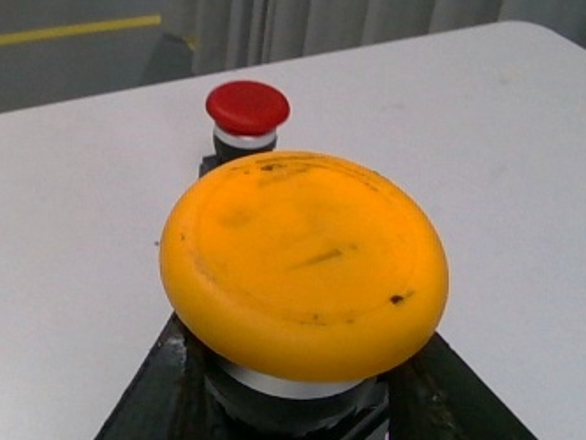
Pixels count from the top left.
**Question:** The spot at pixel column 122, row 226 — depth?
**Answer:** 35.7 centimeters

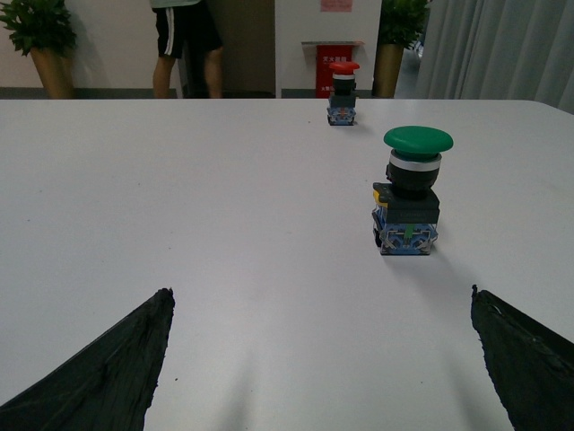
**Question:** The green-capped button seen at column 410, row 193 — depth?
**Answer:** 21.9 centimeters

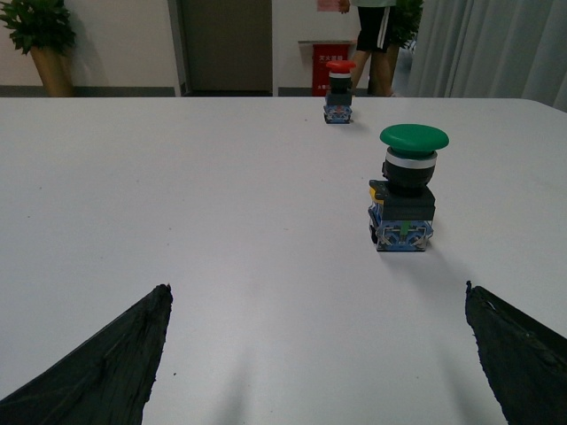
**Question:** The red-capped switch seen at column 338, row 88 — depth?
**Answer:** 46.1 centimeters

